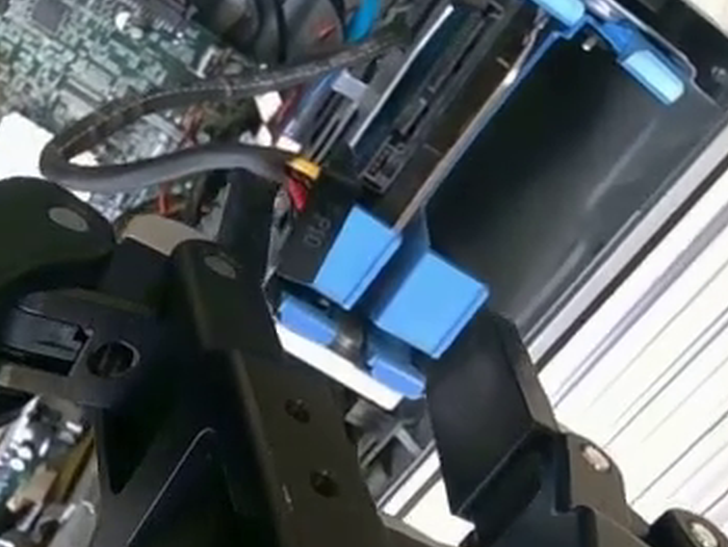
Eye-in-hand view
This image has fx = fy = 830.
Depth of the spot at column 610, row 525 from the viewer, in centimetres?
10.2cm

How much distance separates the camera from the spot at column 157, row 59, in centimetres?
33.3cm

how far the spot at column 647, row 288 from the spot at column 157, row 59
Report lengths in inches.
9.9in

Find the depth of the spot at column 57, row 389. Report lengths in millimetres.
108mm

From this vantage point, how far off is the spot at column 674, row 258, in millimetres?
397mm

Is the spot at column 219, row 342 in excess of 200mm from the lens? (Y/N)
N

